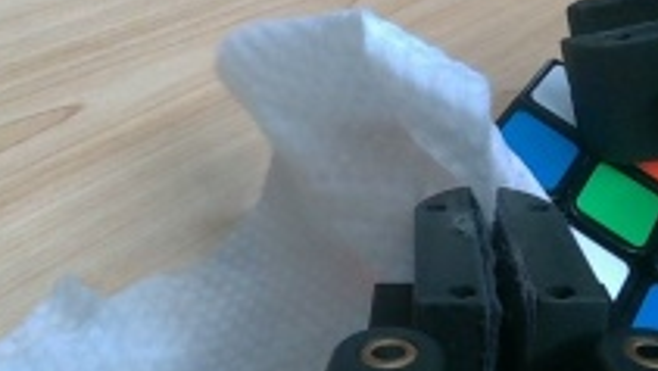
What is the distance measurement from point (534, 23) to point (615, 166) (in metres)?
0.131

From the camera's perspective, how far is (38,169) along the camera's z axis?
17.2 cm

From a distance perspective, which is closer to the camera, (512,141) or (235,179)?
(512,141)

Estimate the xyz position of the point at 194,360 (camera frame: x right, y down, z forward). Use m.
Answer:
(-0.027, 0.036, 0.143)

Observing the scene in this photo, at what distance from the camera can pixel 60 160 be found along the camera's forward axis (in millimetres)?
175

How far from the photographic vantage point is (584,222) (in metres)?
0.115

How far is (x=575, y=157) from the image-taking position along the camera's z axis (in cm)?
12.4

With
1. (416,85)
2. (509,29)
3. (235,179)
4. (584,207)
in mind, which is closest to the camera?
(416,85)

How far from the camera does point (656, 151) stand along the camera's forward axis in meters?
0.115

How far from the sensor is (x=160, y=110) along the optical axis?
18.9cm

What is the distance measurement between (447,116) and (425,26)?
0.503ft

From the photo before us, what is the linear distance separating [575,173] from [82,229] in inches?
4.38

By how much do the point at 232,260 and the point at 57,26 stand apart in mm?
91

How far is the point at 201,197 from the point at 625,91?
0.105 meters

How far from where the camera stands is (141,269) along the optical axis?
0.526 feet

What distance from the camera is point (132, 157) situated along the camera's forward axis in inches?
7.02

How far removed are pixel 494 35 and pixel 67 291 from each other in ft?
0.512

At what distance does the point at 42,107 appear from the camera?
0.183 m

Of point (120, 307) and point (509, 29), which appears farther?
point (509, 29)

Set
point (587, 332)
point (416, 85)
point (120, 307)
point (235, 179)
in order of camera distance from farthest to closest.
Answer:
point (235, 179) → point (120, 307) → point (416, 85) → point (587, 332)

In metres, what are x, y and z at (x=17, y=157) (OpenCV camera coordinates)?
(-0.074, -0.006, 0.174)

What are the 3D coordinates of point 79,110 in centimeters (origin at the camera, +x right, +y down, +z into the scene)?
(-6.3, -1.9, 18.5)
